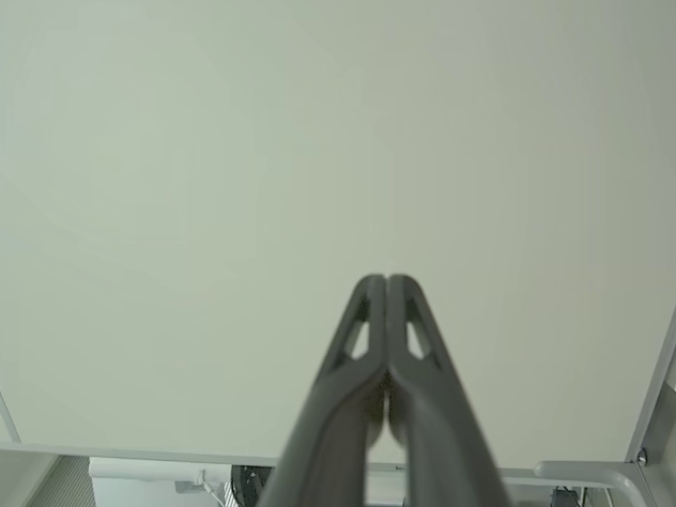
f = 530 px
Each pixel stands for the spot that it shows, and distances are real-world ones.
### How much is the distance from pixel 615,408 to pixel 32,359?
Just about 1.022 m.

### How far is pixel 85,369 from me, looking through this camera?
0.945 m from the camera.

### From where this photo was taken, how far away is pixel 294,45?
Approximately 0.658 m.

